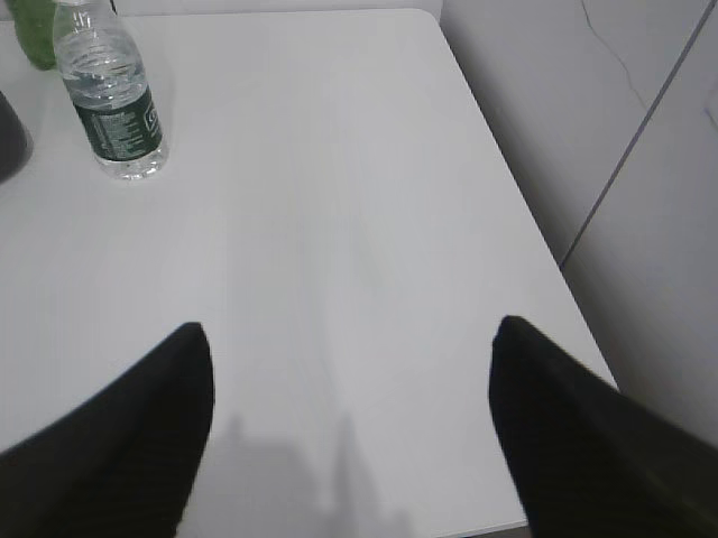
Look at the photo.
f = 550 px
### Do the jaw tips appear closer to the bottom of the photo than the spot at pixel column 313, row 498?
no

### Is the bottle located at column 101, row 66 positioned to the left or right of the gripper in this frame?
left

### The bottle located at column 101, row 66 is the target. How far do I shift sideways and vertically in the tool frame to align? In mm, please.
174 mm to the left, then 28 mm up

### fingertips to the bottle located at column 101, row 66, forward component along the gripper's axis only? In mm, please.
roughly 316 mm

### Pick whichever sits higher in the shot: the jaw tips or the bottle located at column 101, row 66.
the bottle located at column 101, row 66

